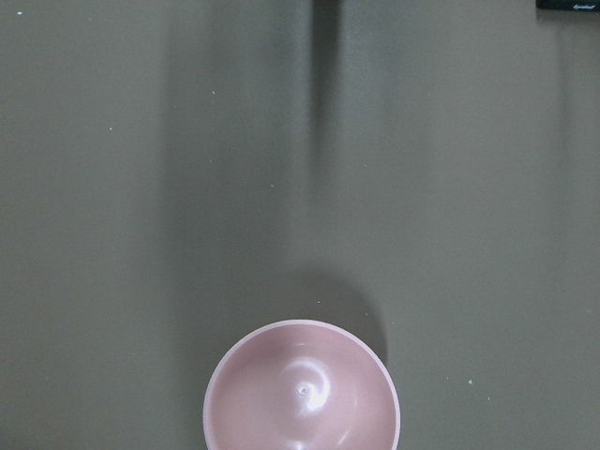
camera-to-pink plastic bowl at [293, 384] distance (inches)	14
